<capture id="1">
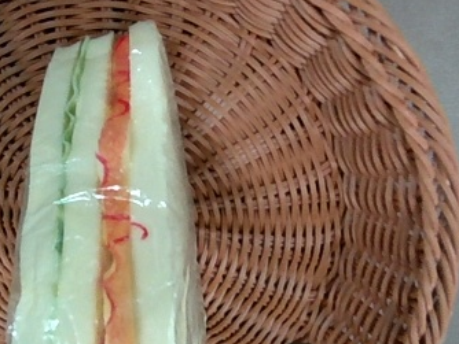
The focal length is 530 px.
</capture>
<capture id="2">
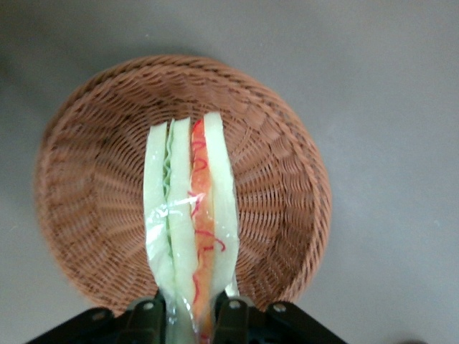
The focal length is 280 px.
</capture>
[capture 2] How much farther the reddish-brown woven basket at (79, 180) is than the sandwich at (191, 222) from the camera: 174 millimetres.
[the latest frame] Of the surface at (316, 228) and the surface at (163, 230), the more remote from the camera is the surface at (316, 228).
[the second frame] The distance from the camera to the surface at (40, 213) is 283 millimetres.
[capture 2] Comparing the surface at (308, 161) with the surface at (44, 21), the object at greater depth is the surface at (44, 21).
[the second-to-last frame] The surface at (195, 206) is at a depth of 246 millimetres.
